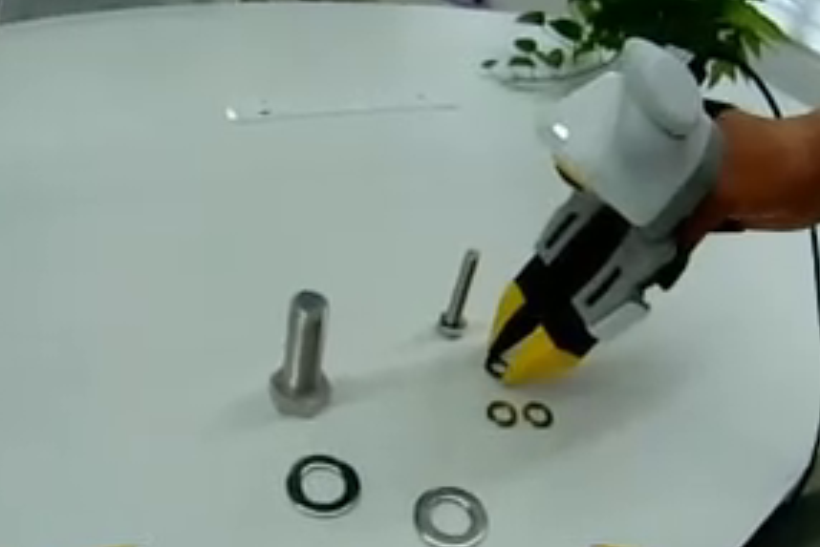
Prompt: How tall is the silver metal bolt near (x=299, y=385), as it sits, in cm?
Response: 6.7

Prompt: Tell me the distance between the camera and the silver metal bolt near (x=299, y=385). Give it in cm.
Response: 31.4

